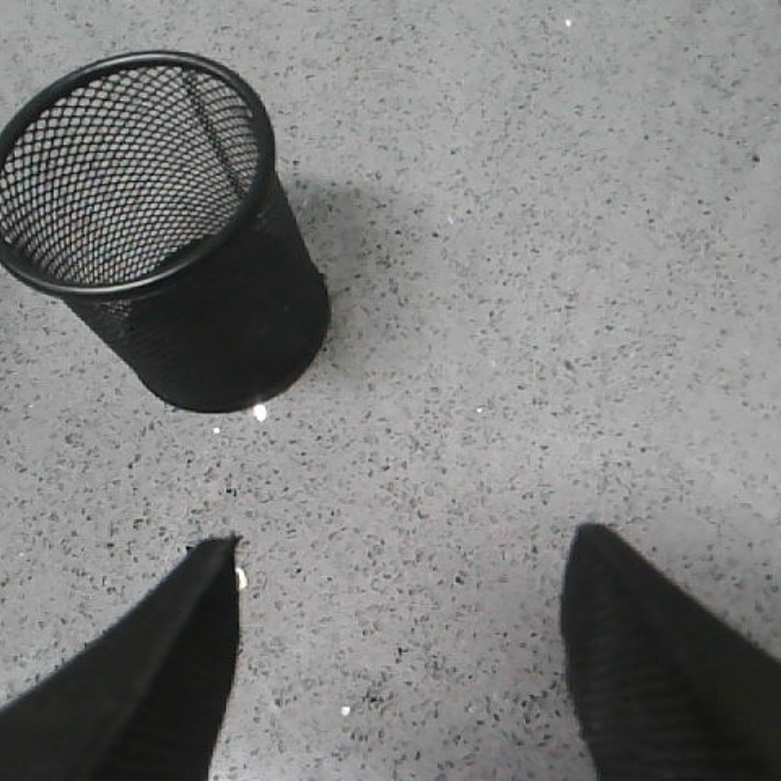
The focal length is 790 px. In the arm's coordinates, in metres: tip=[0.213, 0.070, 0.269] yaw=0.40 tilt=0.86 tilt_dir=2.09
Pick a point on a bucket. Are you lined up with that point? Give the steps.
Bucket: at (155, 244)
Going straight down, the gripper lands at: (481, 701)
Gap right in the image ≈ -0.117 m
Gap up in the image ≈ 0.173 m
Image right, in the arm's axes = (cos(yaw), sin(yaw)) = (cos(0.40), sin(0.40)) = (0.921, 0.389)
Image up, in the arm's axes = (-sin(yaw), cos(yaw)) = (-0.389, 0.921)
Move = gap right × image right + gap up × image up = -0.117 × (0.921, 0.389) + 0.173 × (-0.389, 0.921) = (-0.175, 0.114) m
New position = tip + move = (0.213, 0.070) + (-0.175, 0.114) = (0.038, 0.184) m
Length of the move = √((-0.175)² + 0.114²) = 0.209 m
Lined up (within 0.02 m)? 0.209 ≥ 0.02, so no
